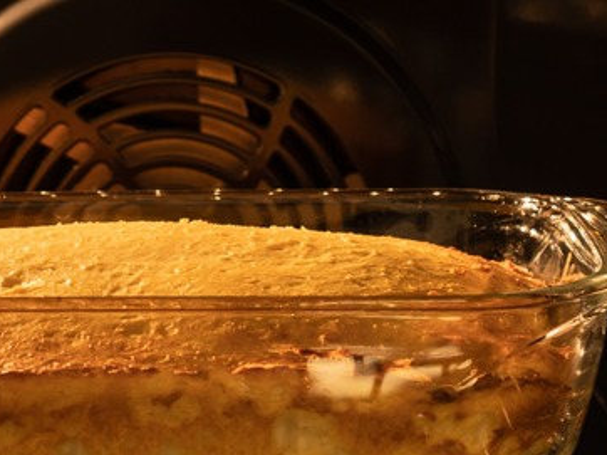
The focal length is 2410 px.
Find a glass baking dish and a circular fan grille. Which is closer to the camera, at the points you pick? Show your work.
Glass baking dish: pixel (136, 383), depth ≈ 77.1 cm
Circular fan grille: pixel (168, 131), depth ≈ 95.3 cm
Comparison: 77.1 < 95.3
Closer to the camera: glass baking dish
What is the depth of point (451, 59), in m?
0.921
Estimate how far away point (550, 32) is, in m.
0.923
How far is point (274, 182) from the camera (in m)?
0.964
